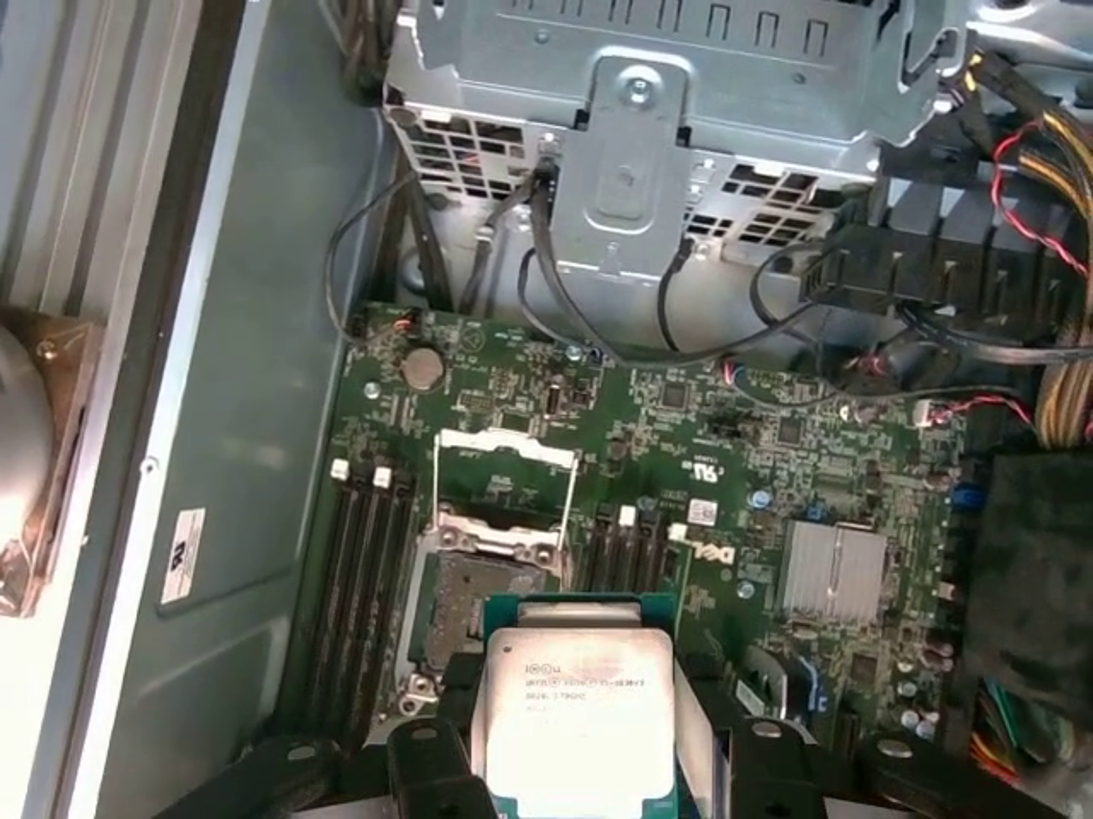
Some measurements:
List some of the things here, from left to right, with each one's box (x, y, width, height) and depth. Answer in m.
- green motherboard: [282, 305, 681, 439]; 0.316 m
- black memory slot: [302, 483, 63, 249]; 0.326 m
- black memory slot: [324, 488, 65, 249]; 0.324 m
- black memory slot: [342, 479, 73, 270]; 0.322 m
- black cable: [458, 177, 75, 139]; 0.352 m
- metal CPU socket: [485, 628, 190, 191]; 0.150 m
- black memory slot: [579, 508, 34, 84]; 0.321 m
- black memory slot: [608, 527, 32, 65]; 0.321 m
- black memory slot: [635, 515, 33, 79]; 0.318 m
- black cable: [656, 237, 39, 116]; 0.336 m
- silver heatsink: [779, 522, 109, 102]; 0.314 m
- black cable: [897, 304, 196, 63]; 0.240 m

